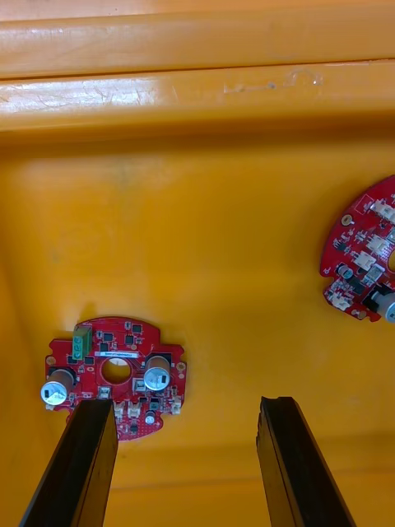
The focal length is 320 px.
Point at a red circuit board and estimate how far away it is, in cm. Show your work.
Position in the image: (140, 342)
Endpoints: (51, 343), (182, 404)
Size in the image = √((182 - 51)² + (404 - 343)²) = 145 px
Physical size ≈ 9.4 cm
Depth = focal length × physical size / size in the image = 320 × 9.4 / 145 = 20.7 cm
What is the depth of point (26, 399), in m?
0.210
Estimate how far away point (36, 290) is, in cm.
19.6
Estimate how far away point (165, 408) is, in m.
0.218
